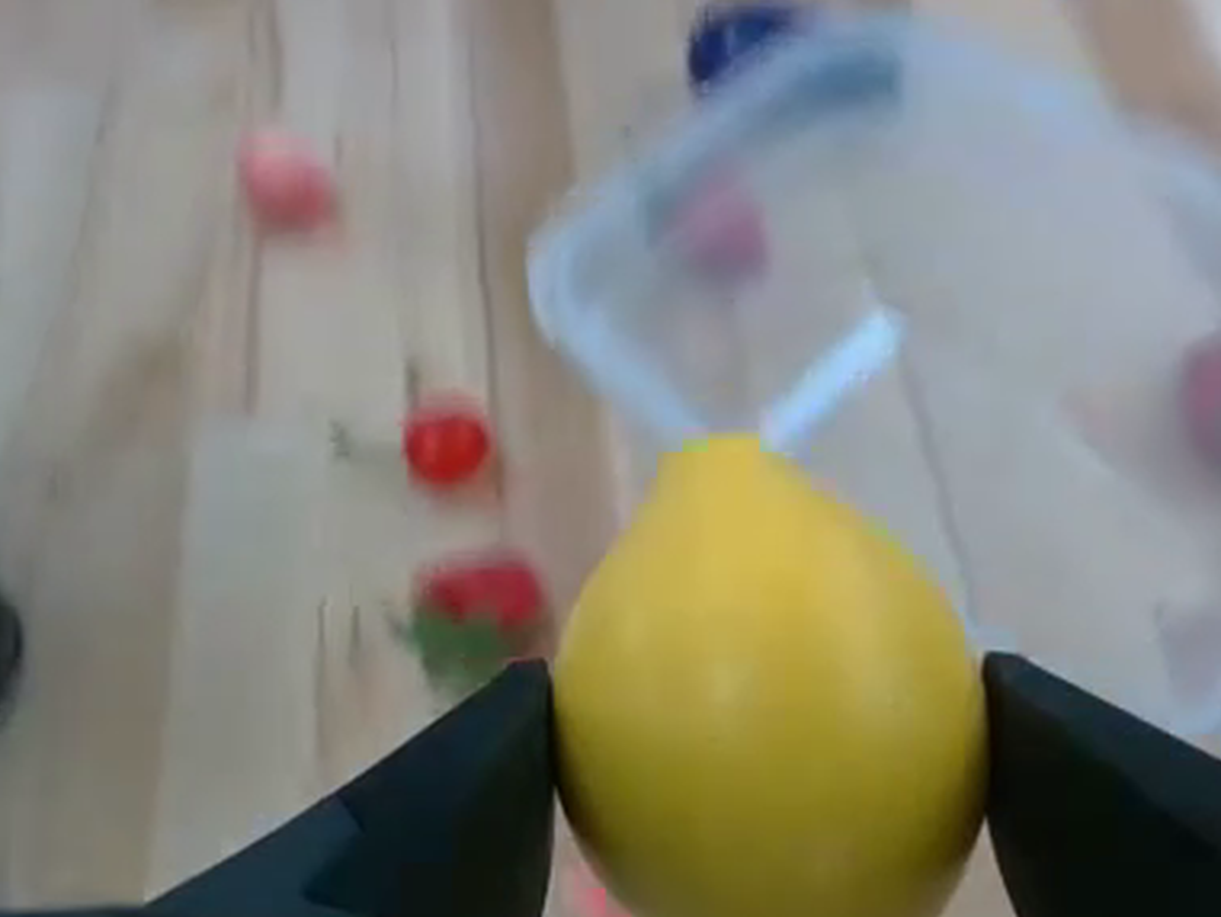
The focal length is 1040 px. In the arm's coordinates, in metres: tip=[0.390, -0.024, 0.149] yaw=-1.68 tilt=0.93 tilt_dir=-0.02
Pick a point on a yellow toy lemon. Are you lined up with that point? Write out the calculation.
Yellow toy lemon: pixel (767, 662)
Spot straight below the gripper: (762, 709)
Gap right in the picture ~ 0.002 m
Gap up in the picture ~ -0.005 m (measured parallel to the ground, though from here the point appears above the landing spot)
Picture right, in the arm's axes = (cos(yaw), sin(yaw)) = (cos(-1.68), sin(-1.68)) = (-0.109, -0.994)
Picture up, in the arm's axes = (-sin(yaw), cos(yaw)) = (0.994, -0.109)
Move = gap right * picture right + gap up * picture up = 0.002 * (-0.109, -0.994) + (-0.005) * (0.994, -0.109) = (-0.005, -0.001) m
Goal = tip + move = (0.390, -0.024) + (-0.005, -0.001) = (0.385, -0.025) m
Length of the move = sqrt((-0.005)**2 + (-0.001)**2) = 0.005 m
Lined up (within 0.02 m)? 0.005 < 0.02, so yes
